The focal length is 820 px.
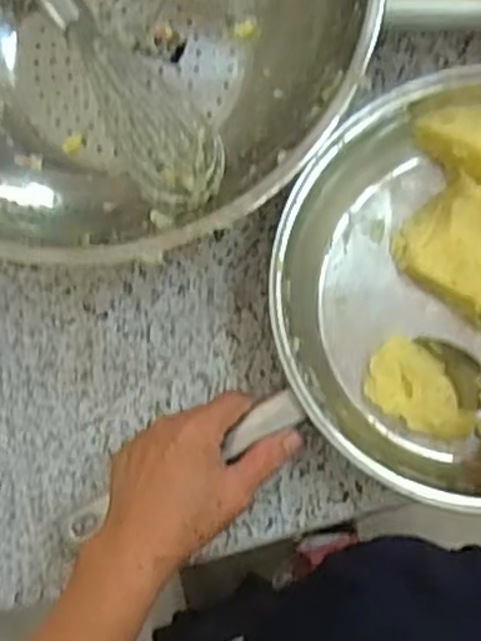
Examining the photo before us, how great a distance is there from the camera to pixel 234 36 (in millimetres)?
606

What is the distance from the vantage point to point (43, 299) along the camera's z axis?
60.6 cm

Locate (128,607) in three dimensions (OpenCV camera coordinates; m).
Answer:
(-0.058, 0.148, 0.415)

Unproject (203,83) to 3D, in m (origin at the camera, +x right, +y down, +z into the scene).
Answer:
(-0.027, -0.171, 0.604)

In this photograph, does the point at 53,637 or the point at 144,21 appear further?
the point at 144,21

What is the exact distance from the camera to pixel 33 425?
0.587m

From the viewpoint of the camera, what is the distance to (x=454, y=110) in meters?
0.551

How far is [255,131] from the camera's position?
570mm

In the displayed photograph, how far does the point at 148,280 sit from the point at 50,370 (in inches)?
3.76

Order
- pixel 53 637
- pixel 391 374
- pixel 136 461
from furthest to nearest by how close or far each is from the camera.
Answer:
pixel 391 374 → pixel 136 461 → pixel 53 637

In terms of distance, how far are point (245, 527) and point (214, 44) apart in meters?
0.348

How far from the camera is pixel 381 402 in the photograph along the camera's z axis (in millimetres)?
542

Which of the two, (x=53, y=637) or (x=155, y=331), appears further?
(x=155, y=331)

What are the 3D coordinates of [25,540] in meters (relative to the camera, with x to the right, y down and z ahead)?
(-0.151, 0.155, 0.573)

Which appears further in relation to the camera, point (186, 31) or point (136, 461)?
point (186, 31)

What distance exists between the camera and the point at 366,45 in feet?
1.600

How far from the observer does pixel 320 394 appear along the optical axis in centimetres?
53.9

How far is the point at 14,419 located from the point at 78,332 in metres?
0.077

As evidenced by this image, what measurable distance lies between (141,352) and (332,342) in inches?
5.39

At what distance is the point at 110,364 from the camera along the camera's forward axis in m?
0.589

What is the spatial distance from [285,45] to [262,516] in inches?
12.88

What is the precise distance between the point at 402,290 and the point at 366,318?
0.032 meters

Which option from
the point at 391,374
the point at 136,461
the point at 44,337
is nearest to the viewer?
the point at 136,461
